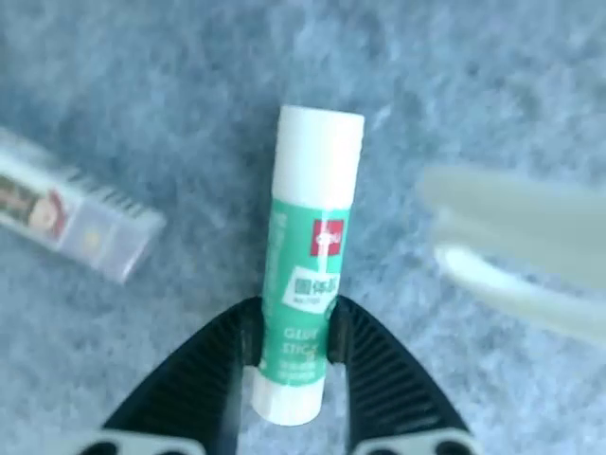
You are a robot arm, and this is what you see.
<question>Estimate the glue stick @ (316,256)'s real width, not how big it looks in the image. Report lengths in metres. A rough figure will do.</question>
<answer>0.02 meters.</answer>
